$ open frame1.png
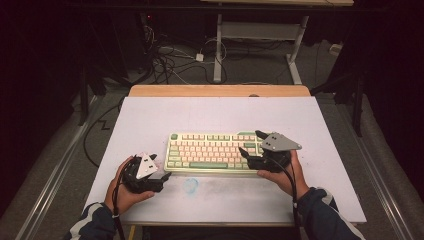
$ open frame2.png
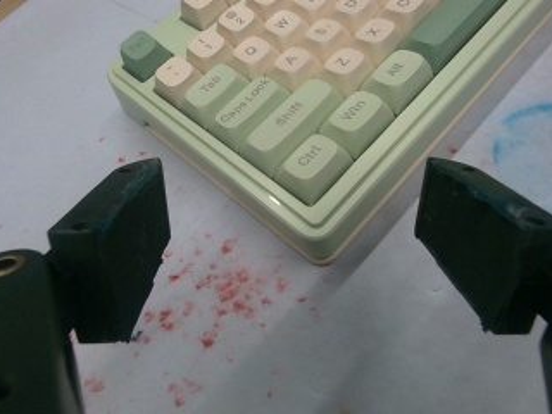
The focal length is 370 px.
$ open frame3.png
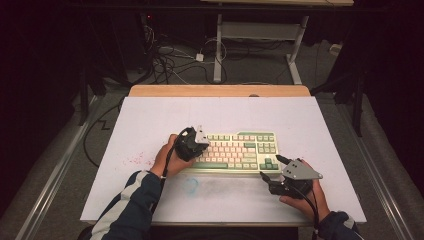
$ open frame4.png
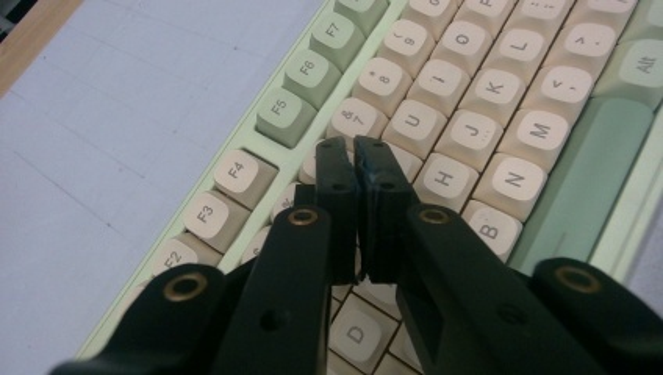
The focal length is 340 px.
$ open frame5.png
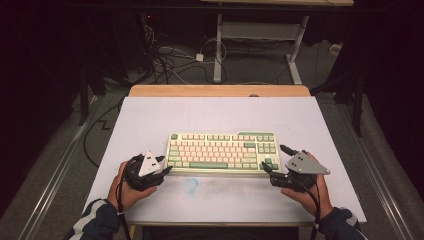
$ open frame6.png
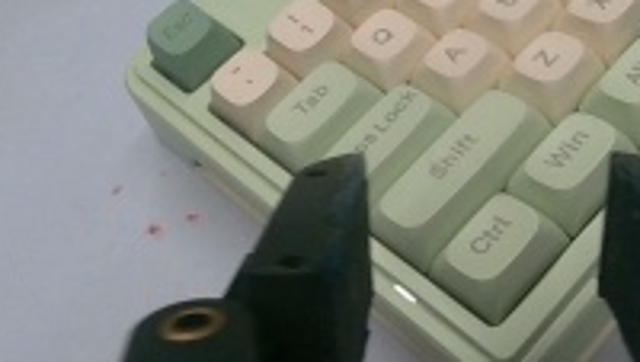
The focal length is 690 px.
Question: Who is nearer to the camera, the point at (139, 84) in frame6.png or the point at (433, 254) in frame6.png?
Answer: point at (433, 254) in frame6.png

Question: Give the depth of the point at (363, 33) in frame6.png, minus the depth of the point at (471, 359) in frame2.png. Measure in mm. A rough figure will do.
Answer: 58

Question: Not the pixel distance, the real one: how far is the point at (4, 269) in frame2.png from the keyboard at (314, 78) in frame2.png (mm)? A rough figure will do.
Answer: 121

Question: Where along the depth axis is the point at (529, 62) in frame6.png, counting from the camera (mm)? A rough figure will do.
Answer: 147

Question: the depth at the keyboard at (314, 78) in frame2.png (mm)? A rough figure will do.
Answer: 149

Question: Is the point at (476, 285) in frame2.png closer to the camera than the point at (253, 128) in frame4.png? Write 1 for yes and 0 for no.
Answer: 1

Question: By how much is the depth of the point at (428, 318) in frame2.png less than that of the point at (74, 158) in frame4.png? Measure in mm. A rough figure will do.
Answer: 80

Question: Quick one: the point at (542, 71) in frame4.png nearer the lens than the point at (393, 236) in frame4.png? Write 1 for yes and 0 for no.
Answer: 0

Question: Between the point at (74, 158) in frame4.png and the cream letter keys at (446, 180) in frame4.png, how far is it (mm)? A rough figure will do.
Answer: 211

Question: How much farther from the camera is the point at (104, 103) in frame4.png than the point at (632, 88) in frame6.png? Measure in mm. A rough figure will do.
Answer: 76

